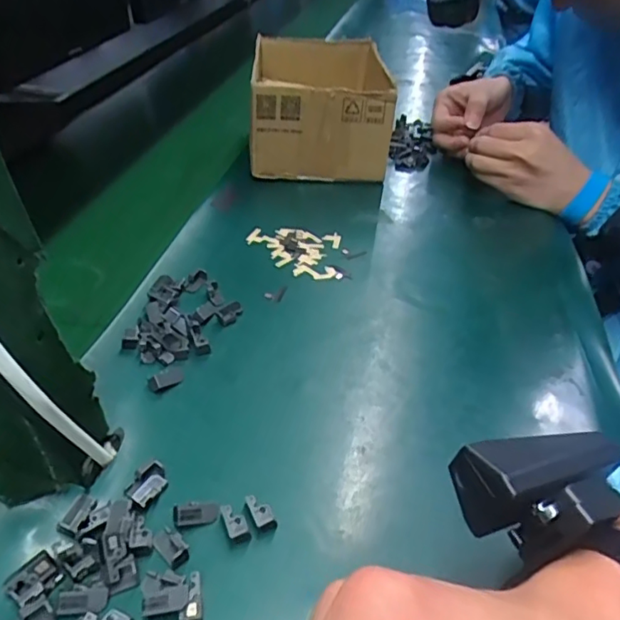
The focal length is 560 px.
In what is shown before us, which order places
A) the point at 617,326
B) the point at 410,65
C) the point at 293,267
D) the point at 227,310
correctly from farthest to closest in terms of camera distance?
1. the point at 410,65
2. the point at 617,326
3. the point at 293,267
4. the point at 227,310

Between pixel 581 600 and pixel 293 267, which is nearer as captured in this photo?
pixel 581 600

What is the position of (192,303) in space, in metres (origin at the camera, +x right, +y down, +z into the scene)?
(-0.092, -0.005, 0.440)

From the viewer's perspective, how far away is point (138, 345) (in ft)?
1.281

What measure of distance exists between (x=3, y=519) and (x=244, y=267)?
26.6cm

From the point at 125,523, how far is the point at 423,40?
1352 mm

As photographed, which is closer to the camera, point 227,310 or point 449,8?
point 227,310

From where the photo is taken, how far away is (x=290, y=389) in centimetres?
37.1

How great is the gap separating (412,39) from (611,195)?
1.014 meters

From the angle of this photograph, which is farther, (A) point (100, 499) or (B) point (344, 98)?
(B) point (344, 98)

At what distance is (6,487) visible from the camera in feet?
0.927

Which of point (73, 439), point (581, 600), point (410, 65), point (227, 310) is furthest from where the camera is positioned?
point (410, 65)

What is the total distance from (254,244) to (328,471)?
257mm

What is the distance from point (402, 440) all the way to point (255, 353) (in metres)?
0.121

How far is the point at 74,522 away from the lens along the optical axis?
0.282 meters

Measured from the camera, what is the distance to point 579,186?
56.7cm

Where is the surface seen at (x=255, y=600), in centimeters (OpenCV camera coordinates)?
(-2.6, 13.7, 26.5)

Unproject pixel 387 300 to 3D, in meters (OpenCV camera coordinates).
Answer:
(0.063, -0.008, 0.456)

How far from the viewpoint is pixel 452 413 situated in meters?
0.357

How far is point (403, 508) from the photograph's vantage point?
309 mm

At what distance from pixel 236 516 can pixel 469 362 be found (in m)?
0.197

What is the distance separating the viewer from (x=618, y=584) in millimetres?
191

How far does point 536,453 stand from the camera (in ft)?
0.759
